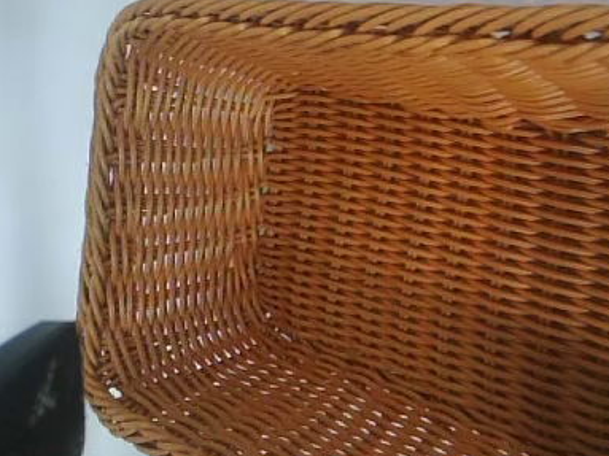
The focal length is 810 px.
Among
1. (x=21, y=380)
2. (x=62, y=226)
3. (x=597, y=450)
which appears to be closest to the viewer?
(x=21, y=380)

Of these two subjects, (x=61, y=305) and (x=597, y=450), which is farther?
(x=61, y=305)

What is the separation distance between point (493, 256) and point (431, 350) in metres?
0.05

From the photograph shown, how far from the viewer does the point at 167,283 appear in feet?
1.23

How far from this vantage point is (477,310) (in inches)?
12.84

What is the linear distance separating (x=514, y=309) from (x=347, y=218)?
0.295 feet

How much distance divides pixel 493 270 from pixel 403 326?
5.1 cm

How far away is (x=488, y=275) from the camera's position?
1.054 feet

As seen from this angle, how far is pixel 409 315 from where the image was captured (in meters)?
0.35

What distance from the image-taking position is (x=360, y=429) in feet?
1.10

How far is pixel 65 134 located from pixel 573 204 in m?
0.34

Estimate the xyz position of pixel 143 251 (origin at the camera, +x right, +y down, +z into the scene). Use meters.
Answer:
(-0.069, 0.010, 0.365)

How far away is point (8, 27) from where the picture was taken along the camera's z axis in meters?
0.57

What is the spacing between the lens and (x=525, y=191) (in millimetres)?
310

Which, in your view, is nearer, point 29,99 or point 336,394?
point 336,394

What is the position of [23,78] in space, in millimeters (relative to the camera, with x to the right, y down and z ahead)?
(-184, -99, 554)

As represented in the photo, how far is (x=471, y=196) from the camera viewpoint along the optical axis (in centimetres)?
32.6

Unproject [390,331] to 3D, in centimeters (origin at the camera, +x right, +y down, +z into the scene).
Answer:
(3.7, 4.5, 35.5)

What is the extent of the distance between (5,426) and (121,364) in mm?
267

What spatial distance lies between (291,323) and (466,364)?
0.318ft

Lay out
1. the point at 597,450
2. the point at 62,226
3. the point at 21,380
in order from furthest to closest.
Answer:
the point at 62,226 → the point at 597,450 → the point at 21,380

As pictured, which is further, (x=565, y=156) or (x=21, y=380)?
(x=565, y=156)

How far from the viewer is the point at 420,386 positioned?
0.34 m
